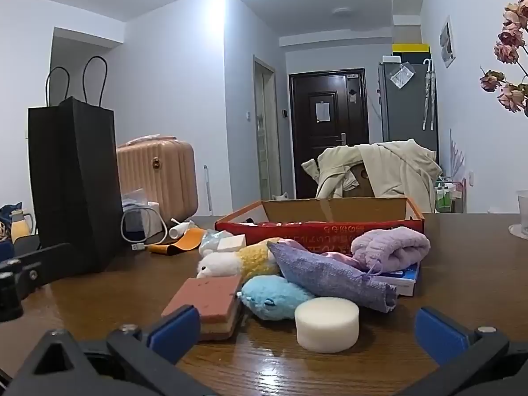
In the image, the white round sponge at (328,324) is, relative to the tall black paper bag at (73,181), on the right.
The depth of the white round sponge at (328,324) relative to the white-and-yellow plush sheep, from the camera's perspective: closer.
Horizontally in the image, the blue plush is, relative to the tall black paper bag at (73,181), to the right.
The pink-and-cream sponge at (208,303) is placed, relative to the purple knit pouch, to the left in this shot.
